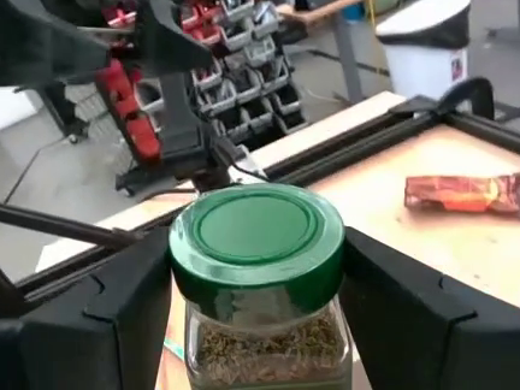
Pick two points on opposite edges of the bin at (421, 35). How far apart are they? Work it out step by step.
Physical size: about 41.7 cm
Edge pixels: (379, 41), (467, 44)
Size in the image = sqrt((467 - 379)^2 + (44 - 41)^2) = 88 px
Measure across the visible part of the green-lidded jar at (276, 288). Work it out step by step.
Physical size: about 3.5 cm
Edge pixels: (184, 294), (339, 284)
Size in the image = sqrt((339 - 184)^2 + (294 - 284)^2) = 155 px
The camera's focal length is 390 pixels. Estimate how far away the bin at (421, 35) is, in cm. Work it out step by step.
Distance = focal length * physical size / size in the image = 390 * 41.7 / 88 = 184.8 cm
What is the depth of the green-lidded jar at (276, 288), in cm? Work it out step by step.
Distance = focal length * physical size / size in the image = 390 * 3.5 / 155 = 8.8 cm
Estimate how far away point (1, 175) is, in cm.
403.3
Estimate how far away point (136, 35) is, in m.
0.30
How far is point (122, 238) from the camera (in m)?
0.58
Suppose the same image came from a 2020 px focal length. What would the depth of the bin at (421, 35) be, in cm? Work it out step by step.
Distance = focal length * physical size / size in the image = 2020 * 41.7 / 88 = 957.2 cm
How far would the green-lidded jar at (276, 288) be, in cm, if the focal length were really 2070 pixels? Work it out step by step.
Distance = focal length * physical size / size in the image = 2070 * 3.5 / 155 = 46.7 cm
